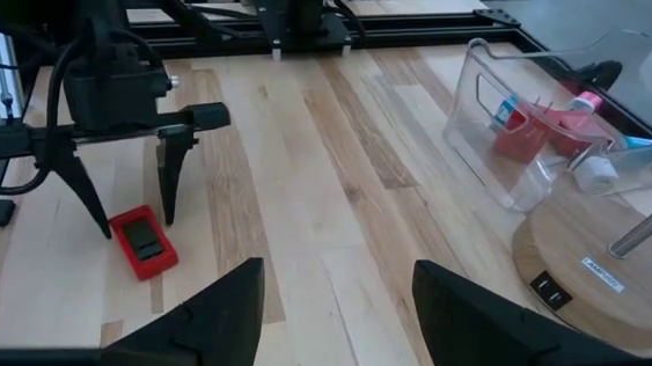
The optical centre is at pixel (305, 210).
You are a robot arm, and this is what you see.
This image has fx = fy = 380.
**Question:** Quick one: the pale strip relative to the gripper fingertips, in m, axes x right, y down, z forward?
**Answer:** [0.234, 0.031, 0.197]

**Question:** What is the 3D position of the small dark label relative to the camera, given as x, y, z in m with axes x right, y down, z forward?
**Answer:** [0.200, 0.065, 0.309]

